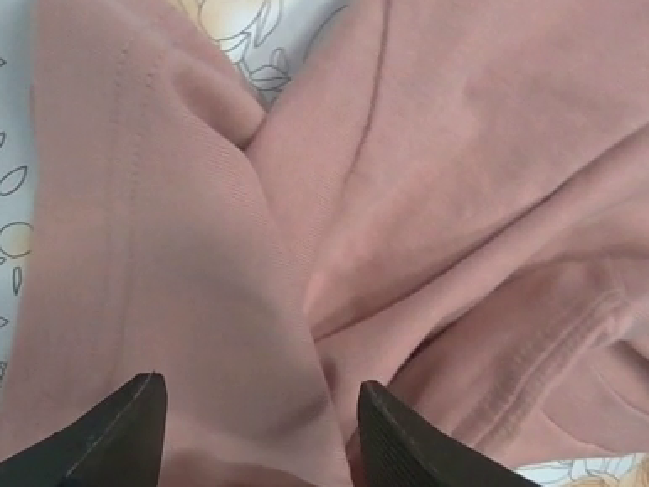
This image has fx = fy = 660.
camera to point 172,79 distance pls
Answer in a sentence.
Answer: The depth at point 172,79 is 0.137 m.
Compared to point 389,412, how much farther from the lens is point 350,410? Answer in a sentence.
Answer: The camera's distance to point 350,410 is greater than its distance to point 389,412 by 0.050 m.
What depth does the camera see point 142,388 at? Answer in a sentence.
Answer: The camera sees point 142,388 at a depth of 0.129 m.
